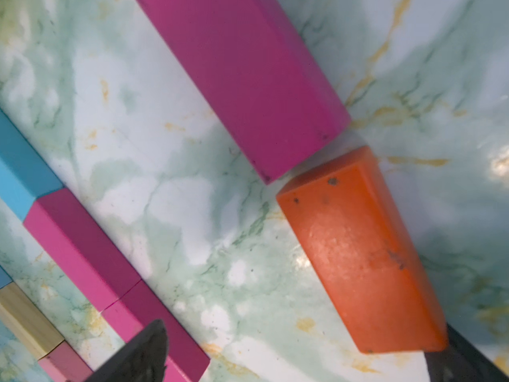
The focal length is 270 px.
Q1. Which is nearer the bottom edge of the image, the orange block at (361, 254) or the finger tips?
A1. The finger tips.

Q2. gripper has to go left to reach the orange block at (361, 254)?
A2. No.

